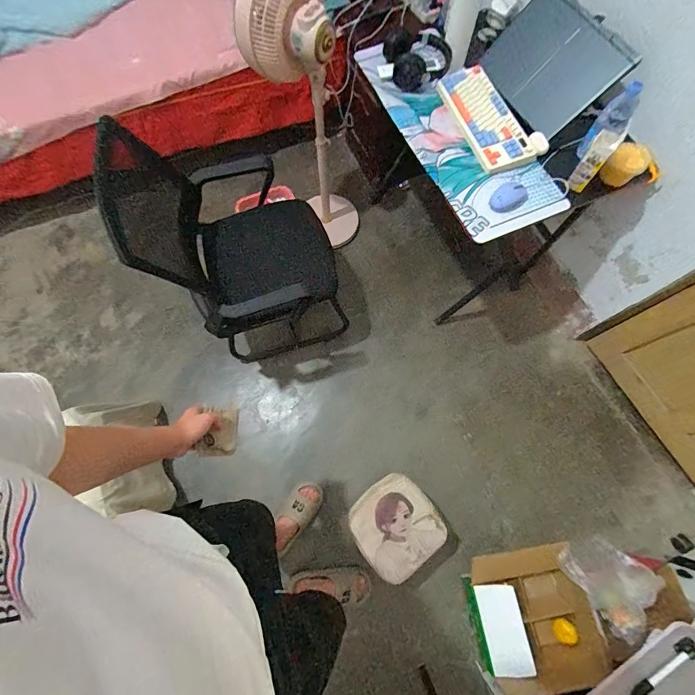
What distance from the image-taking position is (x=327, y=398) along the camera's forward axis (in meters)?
1.578

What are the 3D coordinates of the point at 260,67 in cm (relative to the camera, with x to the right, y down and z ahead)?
(-28.0, -90.2, 116.7)

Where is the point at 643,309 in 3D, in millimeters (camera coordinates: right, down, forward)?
(1006, -130, 1228)

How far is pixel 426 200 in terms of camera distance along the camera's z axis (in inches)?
70.76

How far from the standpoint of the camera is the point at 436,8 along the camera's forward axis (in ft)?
4.187

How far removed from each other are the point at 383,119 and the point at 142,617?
5.921 feet

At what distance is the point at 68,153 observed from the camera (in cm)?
135.6

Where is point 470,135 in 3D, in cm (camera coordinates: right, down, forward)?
(34.2, -58.8, 100.5)

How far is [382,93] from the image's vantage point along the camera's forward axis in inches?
43.71

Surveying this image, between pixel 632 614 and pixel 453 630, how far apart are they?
0.575 m

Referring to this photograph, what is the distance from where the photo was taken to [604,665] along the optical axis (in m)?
1.092

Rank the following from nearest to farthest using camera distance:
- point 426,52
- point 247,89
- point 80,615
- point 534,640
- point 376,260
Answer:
point 80,615, point 426,52, point 534,640, point 247,89, point 376,260

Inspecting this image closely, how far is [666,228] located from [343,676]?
69.13 inches

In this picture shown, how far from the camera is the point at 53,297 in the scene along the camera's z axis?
1.575m

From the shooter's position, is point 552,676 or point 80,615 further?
point 552,676

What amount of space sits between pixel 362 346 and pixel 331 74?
3.722 ft

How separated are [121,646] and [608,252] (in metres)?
1.529

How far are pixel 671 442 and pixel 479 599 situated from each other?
0.954 meters

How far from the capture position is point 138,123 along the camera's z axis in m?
1.557

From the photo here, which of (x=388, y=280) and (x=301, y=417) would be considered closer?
(x=301, y=417)

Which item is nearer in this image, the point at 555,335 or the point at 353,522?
the point at 353,522

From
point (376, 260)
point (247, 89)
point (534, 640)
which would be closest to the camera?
point (534, 640)

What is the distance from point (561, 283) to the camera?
1.478 metres
